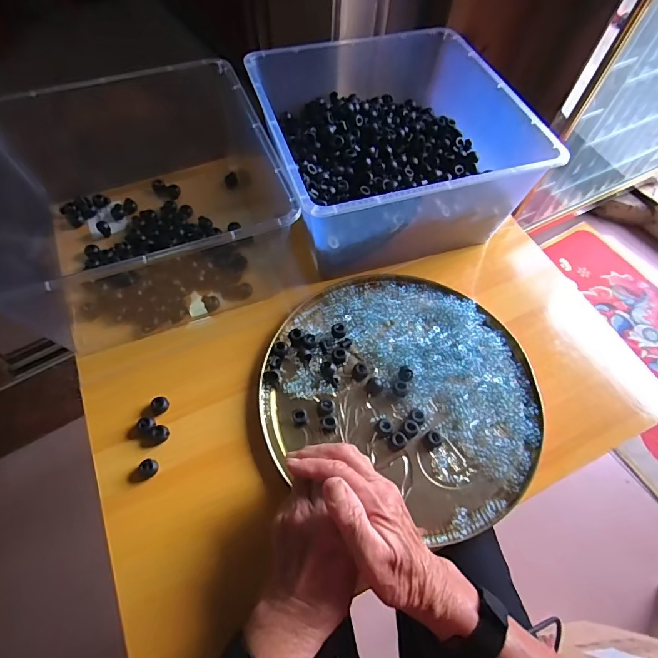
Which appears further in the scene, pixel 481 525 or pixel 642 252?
pixel 642 252

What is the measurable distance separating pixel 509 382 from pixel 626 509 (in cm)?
65.0

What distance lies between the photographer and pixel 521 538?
2.779 feet

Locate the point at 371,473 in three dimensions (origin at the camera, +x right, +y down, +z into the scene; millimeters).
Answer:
(35, 117, 328)

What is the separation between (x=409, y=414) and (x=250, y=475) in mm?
173

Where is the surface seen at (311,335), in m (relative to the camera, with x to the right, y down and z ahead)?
(-0.020, 0.007, 0.457)

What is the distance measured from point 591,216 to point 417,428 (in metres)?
1.258

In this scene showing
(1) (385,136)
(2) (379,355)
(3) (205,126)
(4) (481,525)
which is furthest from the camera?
(3) (205,126)

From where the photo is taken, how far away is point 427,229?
48.6 cm

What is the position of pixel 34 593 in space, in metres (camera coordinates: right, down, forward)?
(-0.727, 0.654, 0.996)

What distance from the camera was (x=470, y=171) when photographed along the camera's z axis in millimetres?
543

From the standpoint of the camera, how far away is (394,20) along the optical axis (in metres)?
0.588

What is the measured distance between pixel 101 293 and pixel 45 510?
88.8cm

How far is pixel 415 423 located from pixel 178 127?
728mm

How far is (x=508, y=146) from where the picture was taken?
0.508m

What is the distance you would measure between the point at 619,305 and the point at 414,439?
1.030 m

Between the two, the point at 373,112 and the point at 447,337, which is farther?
the point at 373,112

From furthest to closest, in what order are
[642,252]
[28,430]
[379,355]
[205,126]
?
1. [642,252]
2. [28,430]
3. [205,126]
4. [379,355]

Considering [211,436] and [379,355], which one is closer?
[211,436]

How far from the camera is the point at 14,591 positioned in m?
0.993

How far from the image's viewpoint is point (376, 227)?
0.458m

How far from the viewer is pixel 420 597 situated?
29.4 centimetres

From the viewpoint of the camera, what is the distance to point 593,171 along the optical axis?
1.004m
